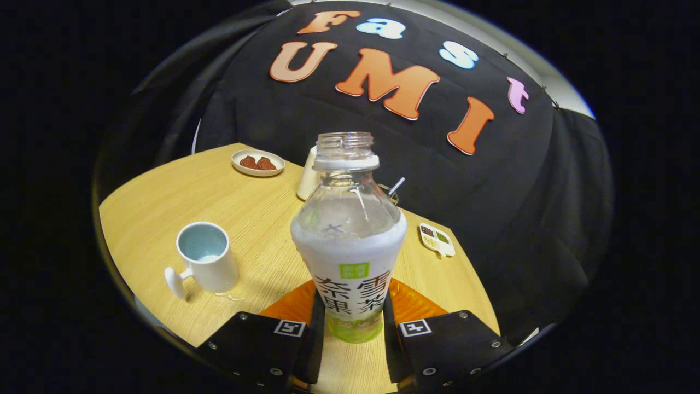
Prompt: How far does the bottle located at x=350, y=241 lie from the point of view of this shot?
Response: Approximately 2.7in

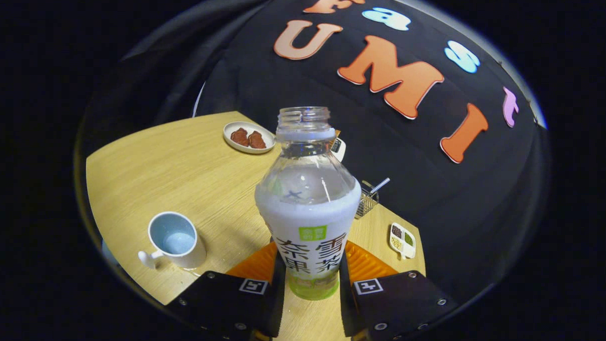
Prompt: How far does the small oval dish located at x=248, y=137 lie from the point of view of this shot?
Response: Approximately 23.4in

